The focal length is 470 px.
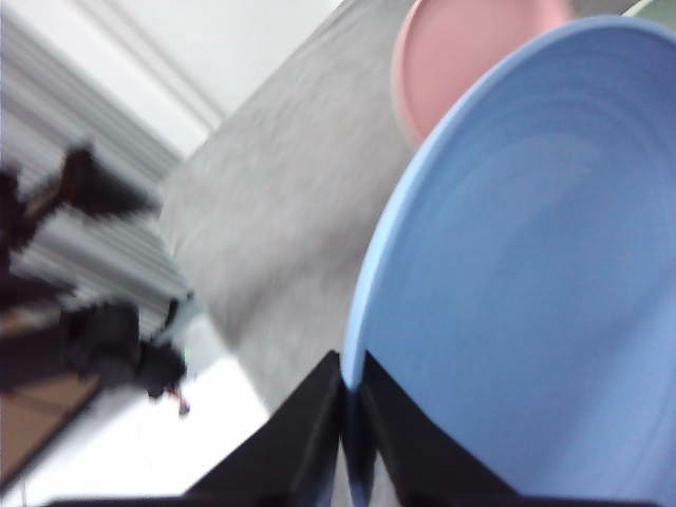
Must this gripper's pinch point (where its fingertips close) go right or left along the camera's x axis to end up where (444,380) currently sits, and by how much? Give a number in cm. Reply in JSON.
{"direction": "right", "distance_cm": 3.1}

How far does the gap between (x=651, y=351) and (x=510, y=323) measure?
0.271 feet

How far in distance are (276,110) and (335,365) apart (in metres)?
0.73

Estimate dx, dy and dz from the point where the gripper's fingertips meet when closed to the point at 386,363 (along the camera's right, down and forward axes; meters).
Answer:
(0.010, 0.003, 0.015)

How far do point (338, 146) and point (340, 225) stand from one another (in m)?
0.14

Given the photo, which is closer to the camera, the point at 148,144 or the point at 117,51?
the point at 117,51

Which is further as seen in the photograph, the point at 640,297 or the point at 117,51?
the point at 117,51

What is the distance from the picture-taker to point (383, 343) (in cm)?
13.7

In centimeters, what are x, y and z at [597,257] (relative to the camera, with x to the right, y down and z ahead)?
(10.0, 0.2, 19.1)

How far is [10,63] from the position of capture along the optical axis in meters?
1.18

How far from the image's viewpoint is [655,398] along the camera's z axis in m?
0.21

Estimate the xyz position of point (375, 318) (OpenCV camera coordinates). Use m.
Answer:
(0.008, 0.019, 0.133)

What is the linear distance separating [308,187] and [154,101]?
0.99 metres

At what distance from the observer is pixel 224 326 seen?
1.971 ft

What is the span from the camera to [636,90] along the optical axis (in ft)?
0.55

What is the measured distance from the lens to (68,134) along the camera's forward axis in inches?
52.09

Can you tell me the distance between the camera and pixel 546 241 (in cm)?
17.6

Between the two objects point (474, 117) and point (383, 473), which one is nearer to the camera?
point (383, 473)

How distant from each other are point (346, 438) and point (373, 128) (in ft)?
1.91

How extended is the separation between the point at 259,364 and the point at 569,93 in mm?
461

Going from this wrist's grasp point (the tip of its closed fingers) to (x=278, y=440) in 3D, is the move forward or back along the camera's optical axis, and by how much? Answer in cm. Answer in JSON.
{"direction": "back", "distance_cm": 4.3}

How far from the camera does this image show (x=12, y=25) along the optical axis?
1.15 metres

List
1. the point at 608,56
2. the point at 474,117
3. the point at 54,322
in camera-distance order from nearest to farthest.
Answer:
the point at 474,117
the point at 608,56
the point at 54,322

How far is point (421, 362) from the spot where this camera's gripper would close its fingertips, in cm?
3.5

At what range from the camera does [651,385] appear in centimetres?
20.7

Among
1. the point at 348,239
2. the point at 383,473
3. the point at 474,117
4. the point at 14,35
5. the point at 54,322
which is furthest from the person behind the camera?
the point at 14,35

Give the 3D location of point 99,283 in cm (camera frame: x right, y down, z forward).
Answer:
(-84.3, 10.7, 163.6)
